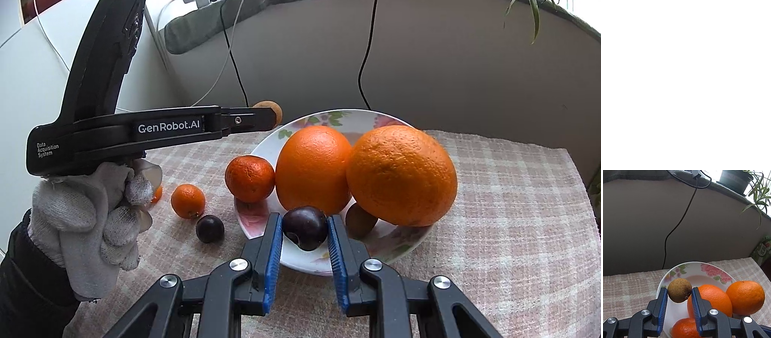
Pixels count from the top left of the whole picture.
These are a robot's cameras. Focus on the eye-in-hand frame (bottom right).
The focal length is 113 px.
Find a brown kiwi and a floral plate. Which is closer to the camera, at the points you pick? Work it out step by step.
Brown kiwi: at (679, 290), depth ≈ 11.5 cm
Floral plate: at (694, 275), depth ≈ 22.1 cm
Depths: 11.5 < 22.1
Closer to the camera: brown kiwi
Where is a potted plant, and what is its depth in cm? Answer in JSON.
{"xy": [735, 179], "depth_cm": 32.3}
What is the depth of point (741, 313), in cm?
14.6
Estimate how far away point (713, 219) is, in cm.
35.9
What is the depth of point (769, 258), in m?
0.630
